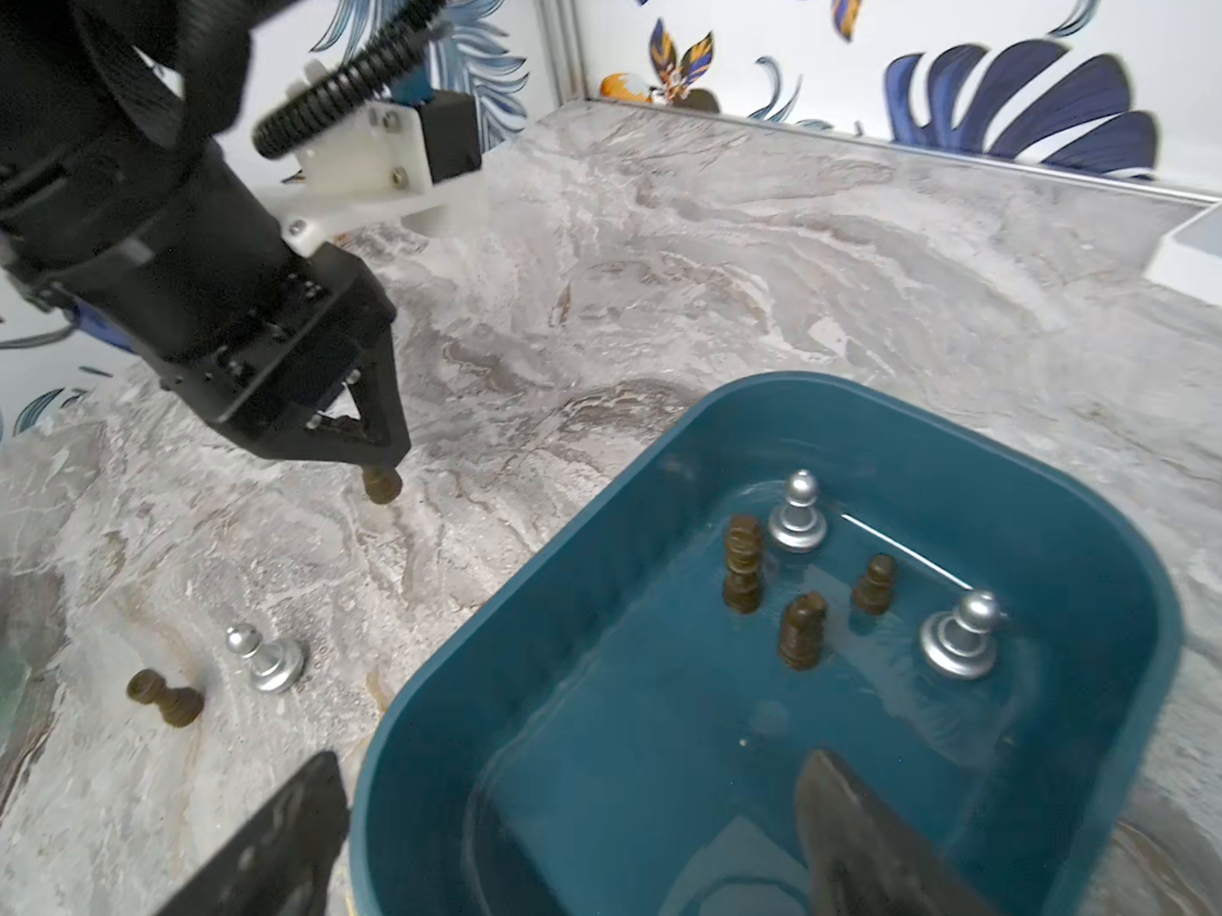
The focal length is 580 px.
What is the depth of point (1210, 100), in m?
0.382
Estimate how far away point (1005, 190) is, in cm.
42.7
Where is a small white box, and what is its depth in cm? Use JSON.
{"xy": [1217, 253], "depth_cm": 31.4}
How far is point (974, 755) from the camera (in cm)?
20.7
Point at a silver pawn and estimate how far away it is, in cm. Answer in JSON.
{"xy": [271, 657], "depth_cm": 27.2}
